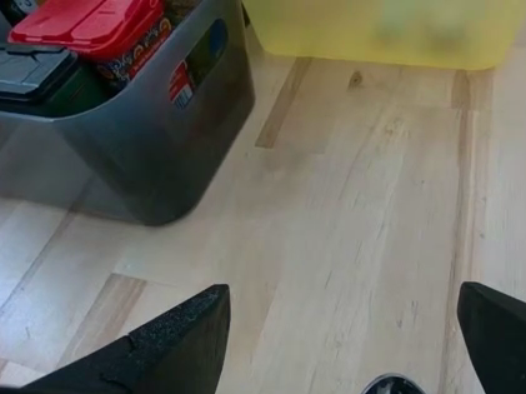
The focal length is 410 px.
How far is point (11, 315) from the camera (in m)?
0.198
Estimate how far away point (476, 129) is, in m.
0.224
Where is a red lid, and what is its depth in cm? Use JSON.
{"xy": [98, 26], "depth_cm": 17.4}
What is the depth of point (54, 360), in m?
0.181
